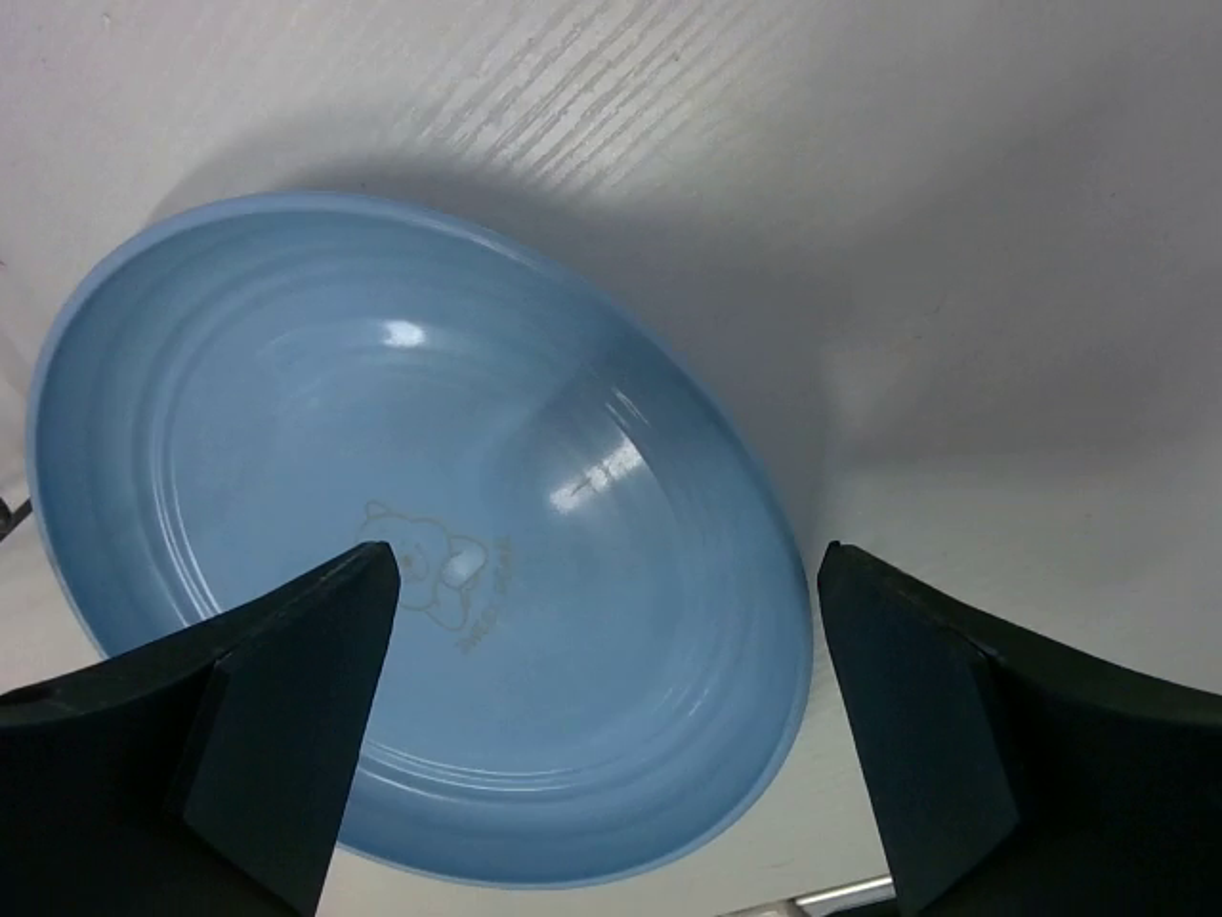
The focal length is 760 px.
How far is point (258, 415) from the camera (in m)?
0.189
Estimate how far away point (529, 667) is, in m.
0.207
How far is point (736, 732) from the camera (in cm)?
19.4
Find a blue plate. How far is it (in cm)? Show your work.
Location: (287, 381)
Opposite edges: (97, 268), (756, 795)
Span in the image = sqrt((756 - 97)^2 + (795 - 268)^2) = 844 px
Actual span ≈ 19.0 cm
Depth = focal length * actual span / span in the image = 760 * 19.0 / 844 = 17.1 cm
